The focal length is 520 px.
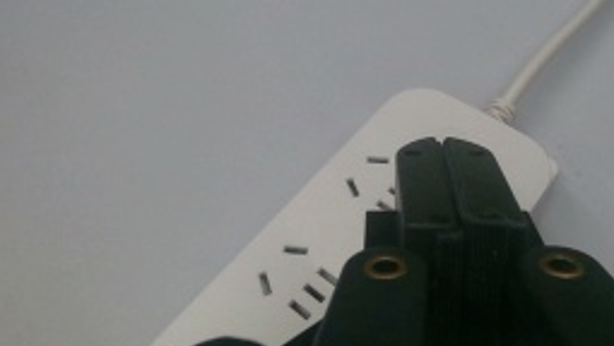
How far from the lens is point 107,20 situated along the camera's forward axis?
0.970ft

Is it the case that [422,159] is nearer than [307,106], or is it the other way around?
[422,159]

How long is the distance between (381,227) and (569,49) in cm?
18.9

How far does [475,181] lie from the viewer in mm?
88

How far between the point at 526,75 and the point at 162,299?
0.167 m

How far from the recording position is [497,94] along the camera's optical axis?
0.224 m

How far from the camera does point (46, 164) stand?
0.246 metres

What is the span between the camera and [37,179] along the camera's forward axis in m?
0.242

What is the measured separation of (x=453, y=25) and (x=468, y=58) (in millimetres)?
25

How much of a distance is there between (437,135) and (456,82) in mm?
62

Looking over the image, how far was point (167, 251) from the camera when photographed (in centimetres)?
21.2

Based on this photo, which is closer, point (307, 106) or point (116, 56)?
point (307, 106)

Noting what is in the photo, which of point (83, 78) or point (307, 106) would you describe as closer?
point (307, 106)

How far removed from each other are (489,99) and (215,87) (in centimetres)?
12.8

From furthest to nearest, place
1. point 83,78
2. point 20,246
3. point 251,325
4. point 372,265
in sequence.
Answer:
point 83,78 → point 20,246 → point 251,325 → point 372,265

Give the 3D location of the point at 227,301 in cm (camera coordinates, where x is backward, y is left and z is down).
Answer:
(-16.2, 2.3, 3.8)

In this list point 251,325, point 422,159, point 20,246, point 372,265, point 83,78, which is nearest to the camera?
point 372,265

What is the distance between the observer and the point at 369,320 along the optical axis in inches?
2.46

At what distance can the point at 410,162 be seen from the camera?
0.332 ft

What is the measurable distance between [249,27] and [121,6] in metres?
0.078

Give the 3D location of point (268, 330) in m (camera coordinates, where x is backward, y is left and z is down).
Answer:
(-0.155, 0.010, 0.045)

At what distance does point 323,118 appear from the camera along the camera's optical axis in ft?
0.767

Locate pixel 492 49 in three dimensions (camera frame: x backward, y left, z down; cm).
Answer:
(-23.9, -8.9, -5.9)
